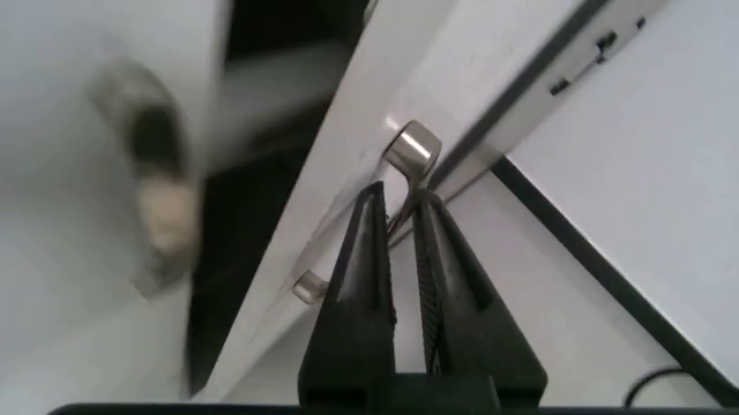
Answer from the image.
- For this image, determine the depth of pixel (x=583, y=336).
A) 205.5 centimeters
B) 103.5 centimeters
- B) 103.5 centimeters
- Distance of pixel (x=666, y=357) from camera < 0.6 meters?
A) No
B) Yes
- A) No
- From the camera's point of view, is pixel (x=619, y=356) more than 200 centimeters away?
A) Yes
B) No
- B) No
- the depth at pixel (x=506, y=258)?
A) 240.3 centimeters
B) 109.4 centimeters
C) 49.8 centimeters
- B) 109.4 centimeters
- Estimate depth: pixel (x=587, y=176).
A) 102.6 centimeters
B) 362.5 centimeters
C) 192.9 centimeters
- A) 102.6 centimeters
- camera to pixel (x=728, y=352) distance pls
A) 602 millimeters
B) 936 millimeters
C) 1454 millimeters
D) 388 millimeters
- B) 936 millimeters
